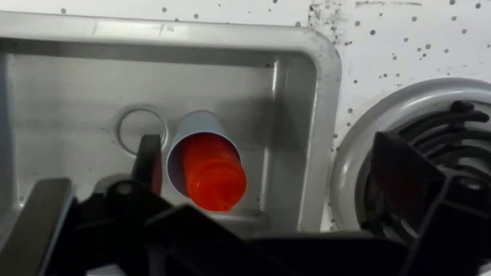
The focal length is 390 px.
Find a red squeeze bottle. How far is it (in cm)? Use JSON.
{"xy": [213, 168], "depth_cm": 22.3}
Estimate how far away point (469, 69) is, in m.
0.234
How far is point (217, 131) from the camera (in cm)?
25.2
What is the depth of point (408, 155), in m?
0.135
